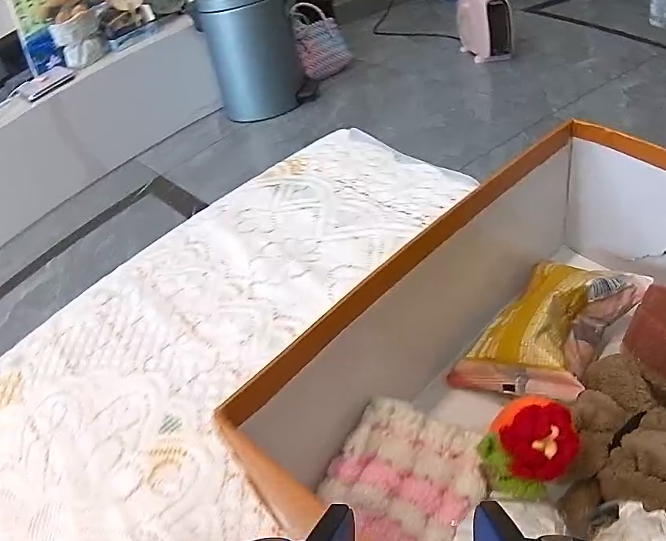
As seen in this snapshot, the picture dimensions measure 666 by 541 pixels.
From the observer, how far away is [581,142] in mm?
342

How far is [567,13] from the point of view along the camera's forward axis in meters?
2.001

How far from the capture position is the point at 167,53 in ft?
5.057

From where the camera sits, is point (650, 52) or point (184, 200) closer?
point (184, 200)

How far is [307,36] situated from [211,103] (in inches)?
13.50

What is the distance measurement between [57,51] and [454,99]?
1.142m

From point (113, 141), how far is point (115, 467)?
4.612ft

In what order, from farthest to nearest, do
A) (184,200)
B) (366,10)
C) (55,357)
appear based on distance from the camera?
(366,10)
(184,200)
(55,357)

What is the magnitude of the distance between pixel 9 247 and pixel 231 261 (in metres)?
1.266

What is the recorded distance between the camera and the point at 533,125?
1363mm

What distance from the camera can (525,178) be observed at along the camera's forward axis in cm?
32.7

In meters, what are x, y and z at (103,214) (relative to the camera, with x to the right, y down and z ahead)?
(-0.589, -0.160, 1.430)

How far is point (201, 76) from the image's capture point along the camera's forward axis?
1639 millimetres

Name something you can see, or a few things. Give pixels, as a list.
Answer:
- lace-patterned bedcover (93, 355)

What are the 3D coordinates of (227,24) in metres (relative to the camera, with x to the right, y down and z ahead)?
(-0.286, -0.653, 1.441)

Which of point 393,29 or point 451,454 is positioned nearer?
point 451,454

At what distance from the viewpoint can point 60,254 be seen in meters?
1.343

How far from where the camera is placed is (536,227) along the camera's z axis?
35.5 centimetres
